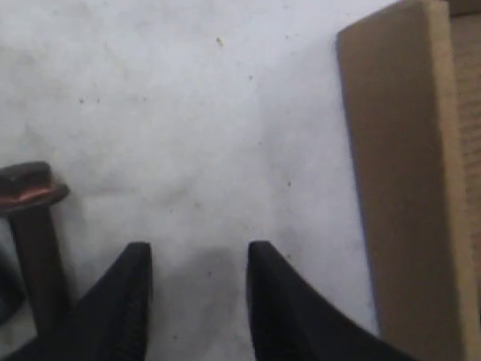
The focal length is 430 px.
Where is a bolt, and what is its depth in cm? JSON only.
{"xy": [22, 190], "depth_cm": 10.1}
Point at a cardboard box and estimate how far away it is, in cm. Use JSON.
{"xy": [410, 58], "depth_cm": 10.3}
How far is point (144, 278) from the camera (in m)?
0.101
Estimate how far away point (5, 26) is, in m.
0.112
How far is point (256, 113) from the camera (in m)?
0.132
